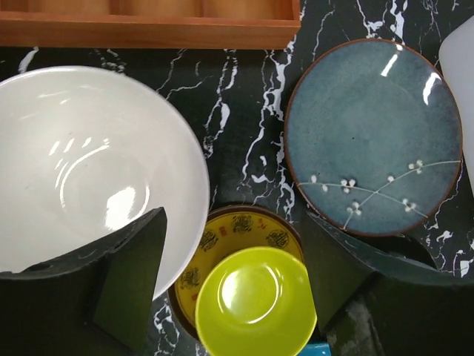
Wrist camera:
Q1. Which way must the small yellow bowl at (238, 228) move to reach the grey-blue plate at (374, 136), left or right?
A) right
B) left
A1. A

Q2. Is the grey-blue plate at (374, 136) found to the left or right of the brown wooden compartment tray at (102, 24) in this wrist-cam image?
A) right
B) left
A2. A

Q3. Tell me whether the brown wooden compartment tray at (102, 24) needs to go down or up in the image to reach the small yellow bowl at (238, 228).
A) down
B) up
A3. A

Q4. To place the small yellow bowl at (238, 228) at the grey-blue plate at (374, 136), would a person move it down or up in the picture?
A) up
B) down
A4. A

